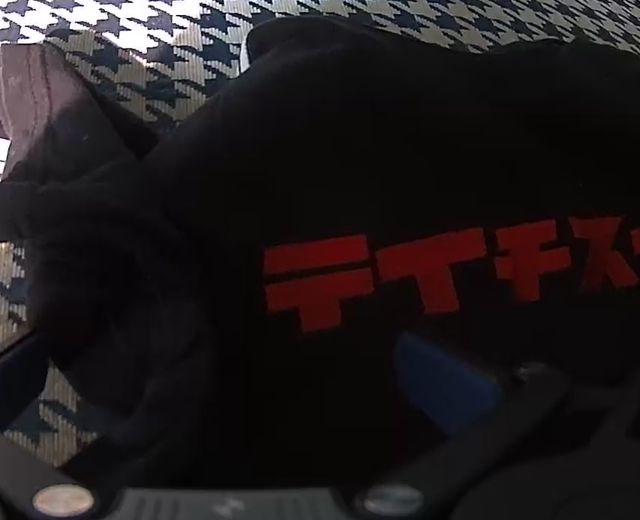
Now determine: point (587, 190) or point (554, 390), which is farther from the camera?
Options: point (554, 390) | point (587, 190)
point (587, 190)
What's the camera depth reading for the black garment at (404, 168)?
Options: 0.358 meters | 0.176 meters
0.176 meters
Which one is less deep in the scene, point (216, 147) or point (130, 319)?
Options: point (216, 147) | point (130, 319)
point (130, 319)
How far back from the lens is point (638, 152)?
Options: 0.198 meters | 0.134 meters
0.198 meters
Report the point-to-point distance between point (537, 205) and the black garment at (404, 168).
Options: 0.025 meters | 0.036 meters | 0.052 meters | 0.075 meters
0.052 meters
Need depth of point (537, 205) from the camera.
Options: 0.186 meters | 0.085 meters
0.186 meters
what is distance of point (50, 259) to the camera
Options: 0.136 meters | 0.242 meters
0.136 meters
